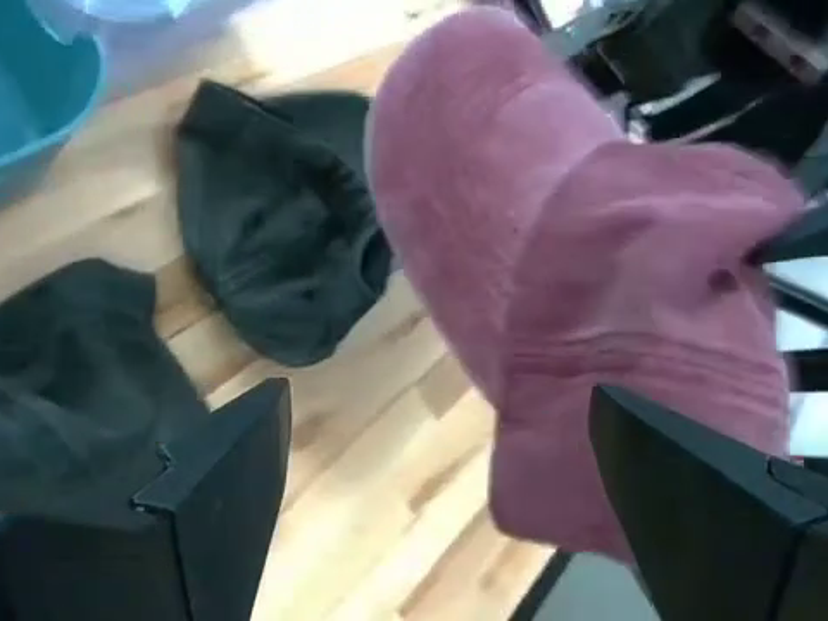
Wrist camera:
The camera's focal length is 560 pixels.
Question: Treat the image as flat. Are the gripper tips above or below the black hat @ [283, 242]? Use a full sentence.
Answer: In the image, the gripper tips are below the black hat @ [283, 242].

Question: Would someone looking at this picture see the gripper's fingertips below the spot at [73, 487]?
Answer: No.

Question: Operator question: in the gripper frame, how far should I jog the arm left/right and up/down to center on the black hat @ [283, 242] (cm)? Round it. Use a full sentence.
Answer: To line the gripper up with the black hat @ [283, 242] in its own frame, it should move 10 cm to the left and 4 cm down.

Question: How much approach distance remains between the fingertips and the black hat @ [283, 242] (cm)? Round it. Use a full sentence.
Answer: The black hat @ [283, 242] lies ahead of the gripper tips, along the gripper axis, by 31 cm.

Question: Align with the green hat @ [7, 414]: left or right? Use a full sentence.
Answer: To grasp the green hat @ [7, 414], the jaws have to slide left.

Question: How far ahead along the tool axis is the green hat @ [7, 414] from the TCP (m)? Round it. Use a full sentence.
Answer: Along the tool axis, the green hat @ [7, 414] sits beyond the tool tip by 0.13 m.

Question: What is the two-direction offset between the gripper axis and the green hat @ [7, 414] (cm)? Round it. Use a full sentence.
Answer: Aligning the claw with the green hat @ [7, 414] in the gripper's frame takes 20 cm to the left and 8 cm down.

